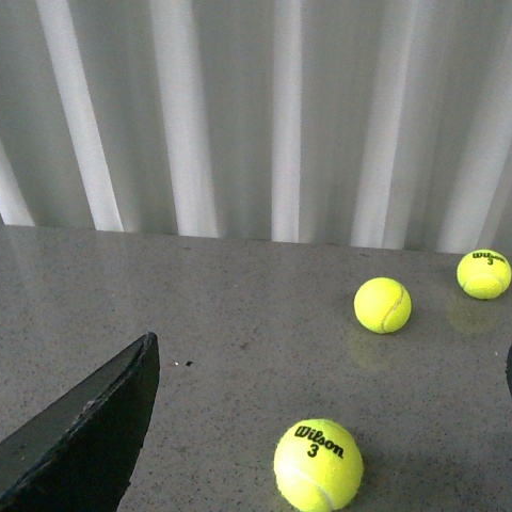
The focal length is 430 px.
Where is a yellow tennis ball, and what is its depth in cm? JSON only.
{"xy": [317, 464], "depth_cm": 30.5}
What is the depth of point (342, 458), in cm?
31.1
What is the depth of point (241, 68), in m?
0.574
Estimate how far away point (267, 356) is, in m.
0.472
